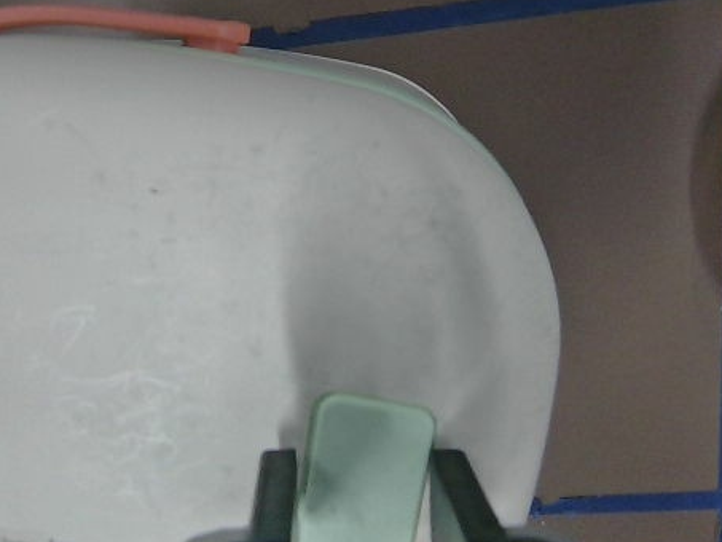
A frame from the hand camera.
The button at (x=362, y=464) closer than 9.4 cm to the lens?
nope
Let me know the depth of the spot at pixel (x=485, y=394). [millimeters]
160
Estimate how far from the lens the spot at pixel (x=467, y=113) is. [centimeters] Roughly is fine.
32
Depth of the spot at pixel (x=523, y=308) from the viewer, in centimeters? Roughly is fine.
16
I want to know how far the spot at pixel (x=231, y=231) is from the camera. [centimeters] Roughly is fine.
15
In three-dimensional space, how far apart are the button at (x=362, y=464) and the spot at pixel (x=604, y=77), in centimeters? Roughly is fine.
21
